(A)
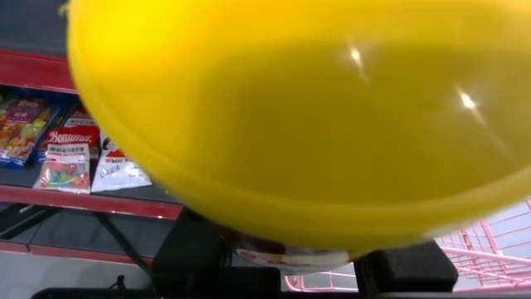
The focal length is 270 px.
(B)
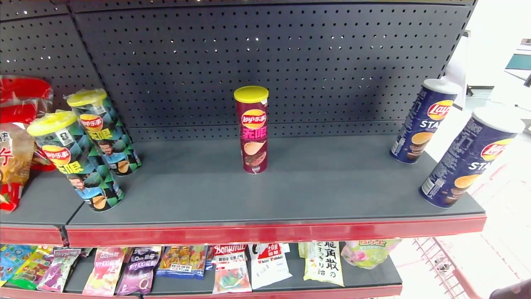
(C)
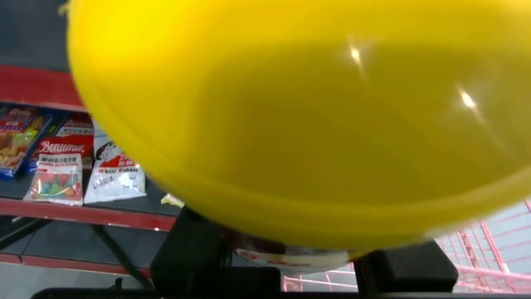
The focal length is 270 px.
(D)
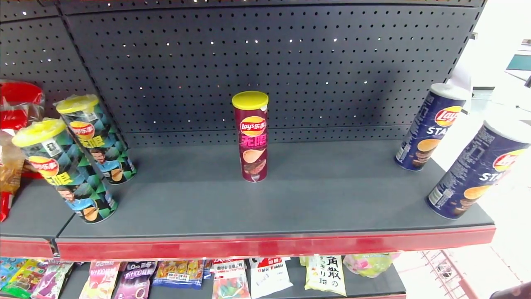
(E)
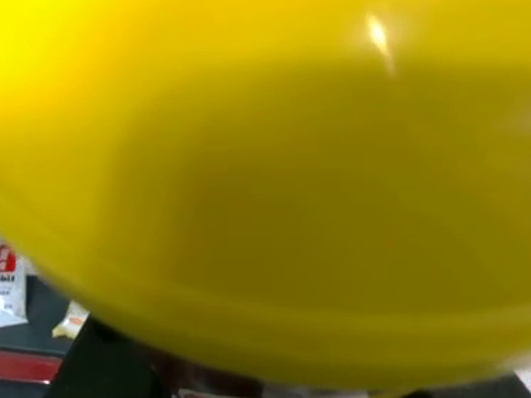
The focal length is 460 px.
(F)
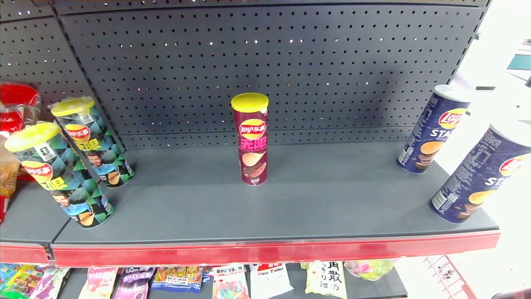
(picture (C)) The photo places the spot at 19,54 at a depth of 29.4 cm.
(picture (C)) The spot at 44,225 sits 97.0 cm from the camera.
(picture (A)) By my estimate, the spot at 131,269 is 100.5 cm from the camera.
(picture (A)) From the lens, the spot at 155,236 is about 98.6 cm away.
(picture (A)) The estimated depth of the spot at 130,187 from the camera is 65.6 cm.
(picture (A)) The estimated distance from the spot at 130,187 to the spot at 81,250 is 50.0 cm.
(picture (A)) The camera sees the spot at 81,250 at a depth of 94.8 cm.
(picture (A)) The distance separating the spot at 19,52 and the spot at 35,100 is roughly 54.5 cm.
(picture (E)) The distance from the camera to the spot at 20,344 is 58.8 cm.
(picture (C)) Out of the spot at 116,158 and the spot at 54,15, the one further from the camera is the spot at 116,158.
